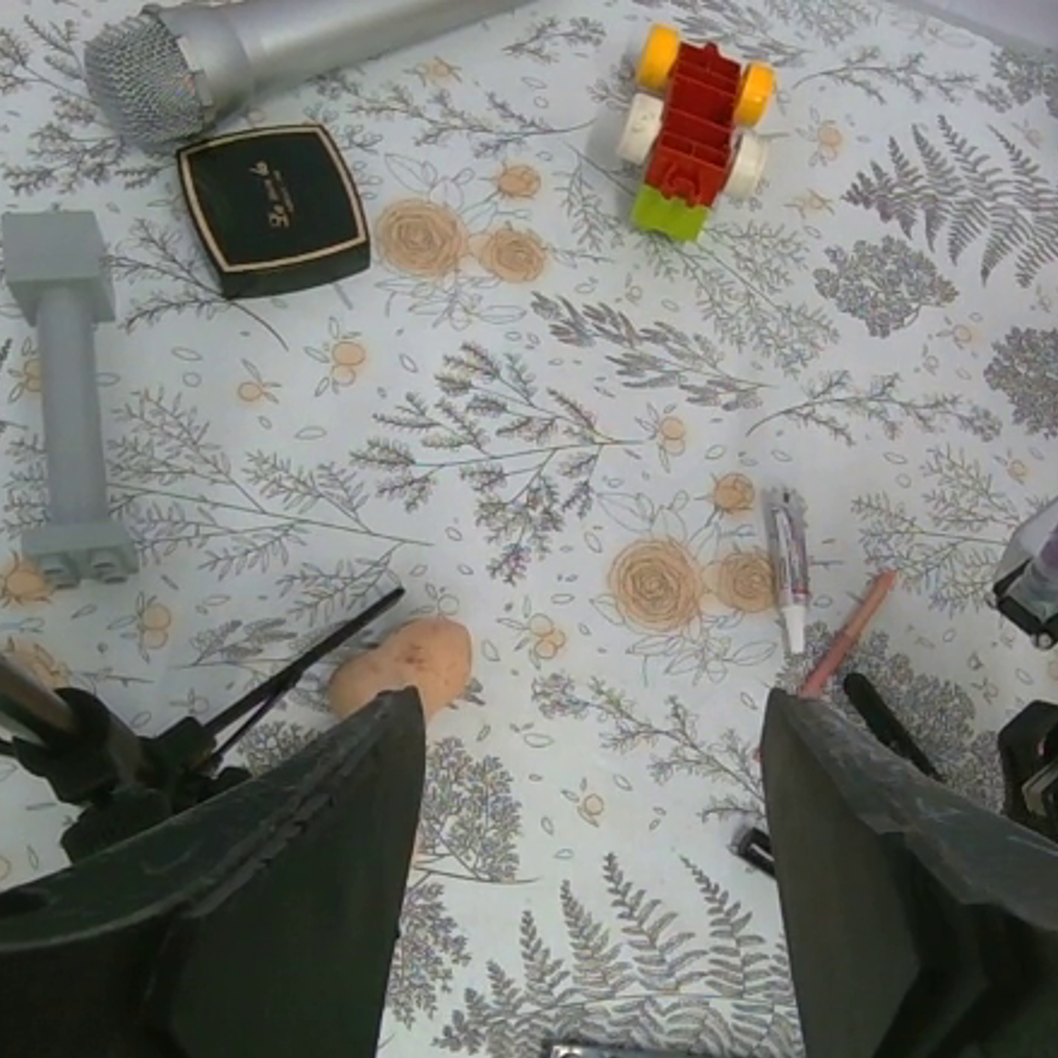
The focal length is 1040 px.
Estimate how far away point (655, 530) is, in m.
0.43
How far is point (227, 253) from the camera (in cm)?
40.4
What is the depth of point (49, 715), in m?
0.19
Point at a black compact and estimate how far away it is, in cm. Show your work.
Pixel: (270, 186)
Edges: (255, 128), (295, 289)
Size in pixels = sqrt((295 - 255)^2 + (289 - 128)^2) = 166 px
Physical size: about 7.0 cm
Depth = focal length * physical size / size in pixels = 1040 * 7.0 / 166 = 43.9 cm
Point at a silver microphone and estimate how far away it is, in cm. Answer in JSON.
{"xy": [176, 61], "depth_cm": 39.7}
